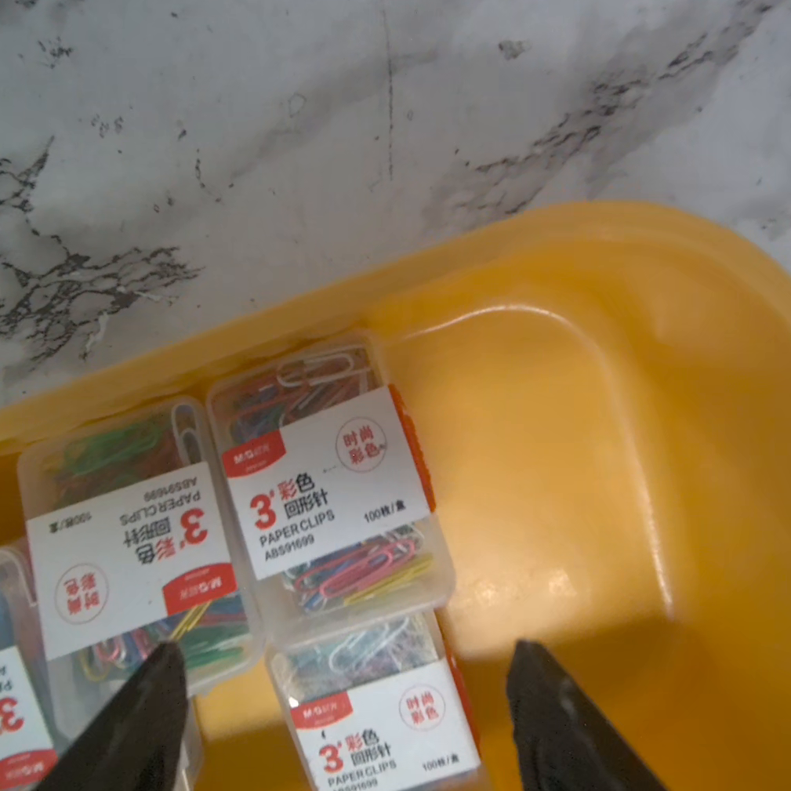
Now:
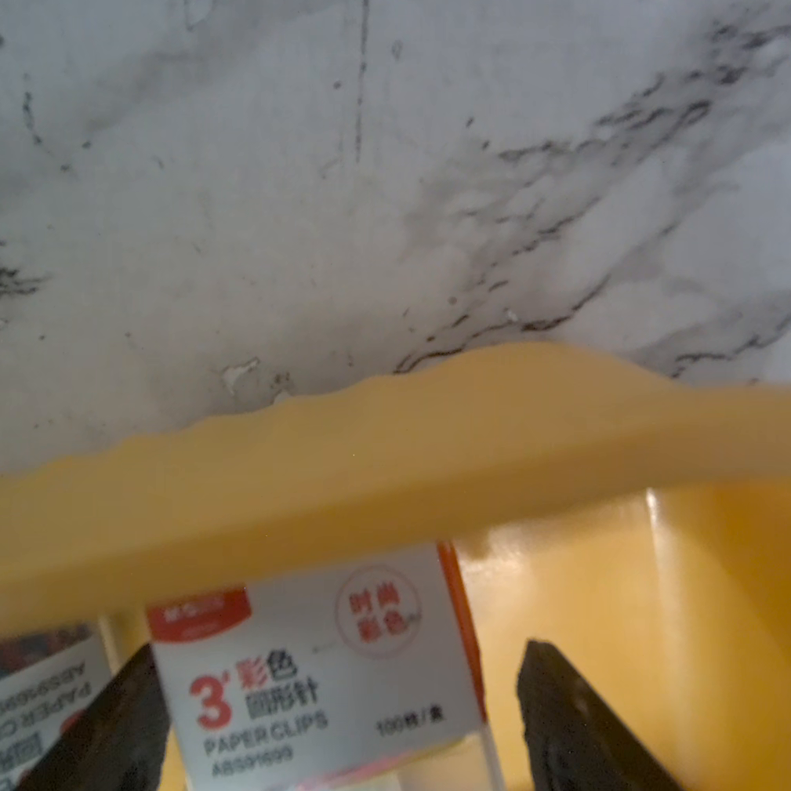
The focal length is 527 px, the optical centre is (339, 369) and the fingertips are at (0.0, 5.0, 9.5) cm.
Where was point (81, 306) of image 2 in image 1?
[224, 283]
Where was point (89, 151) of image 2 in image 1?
[232, 189]
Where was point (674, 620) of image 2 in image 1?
[633, 452]
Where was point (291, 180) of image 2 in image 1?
[351, 195]
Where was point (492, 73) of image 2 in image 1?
[467, 122]
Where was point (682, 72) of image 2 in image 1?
[579, 111]
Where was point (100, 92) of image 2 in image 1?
[240, 155]
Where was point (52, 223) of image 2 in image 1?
[208, 233]
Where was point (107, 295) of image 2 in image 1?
[240, 275]
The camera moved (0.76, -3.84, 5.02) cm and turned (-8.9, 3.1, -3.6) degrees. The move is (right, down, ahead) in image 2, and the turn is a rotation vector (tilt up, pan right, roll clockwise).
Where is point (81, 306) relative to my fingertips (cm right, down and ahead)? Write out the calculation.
In image 1: (224, 283)
Lens distortion: small
With the camera's turn undone = (224, 283) rotated by (8.9, -3.1, 3.6) degrees = (197, 186)
Shift in y = 186 - 306 = -120 px
Pixels from centre = 186 - 369 = -183 px
Depth = (focal length * move down - pixels from centre * move ahead) / shift = (527 * (-3.84) - (-183) * 5.02) / (-120) = (-2023.68 - (-918.66)) / (-120) = -1105.02 / (-120) = 9.2 cm
Right of the camera = (x - centre x) * depth / focal length = (81 - 339) * 9.2 / 527 = -4.5 cm
Down from the camera = (y - centre y) * depth / focal length = (306 - 369) * 9.2 / 527 = -1.1 cm
From the fingertips = (right, down, depth) - fingertips = (-4.5, -1.1, 9.2) - (0.0, 5.0, 9.5) = (-4.5, -6.1, -0.3) cm
Between the fingers? no
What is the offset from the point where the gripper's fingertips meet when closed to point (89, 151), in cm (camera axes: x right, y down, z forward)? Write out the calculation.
In image 1: (232, 189)
Lens distortion: small
With the camera's turn undone = (232, 189) rotated by (8.9, -3.1, 3.6) degrees = (208, 81)
Shift in x = 208 - 89 = 119 px
Pixels from centre = 208 - 339 = -131 px
Depth = (focal length * move right - pixels from centre * move ahead) / shift = (527 * 0.76 - (-131) * 5.02) / 119 = (400.52 - (-657.62)) / 119 = 1058.14 / 119 = 8.9 cm
Right of the camera ≈ -4.2 cm
Down from the camera ≈ -3.5 cm
From the fingertips = (right, down, depth) - fingertips = (-4.2, -3.5, 8.9) - (0.0, 5.0, 9.5) = (-4.2, -8.5, -0.6) cm
Between the fingers? no
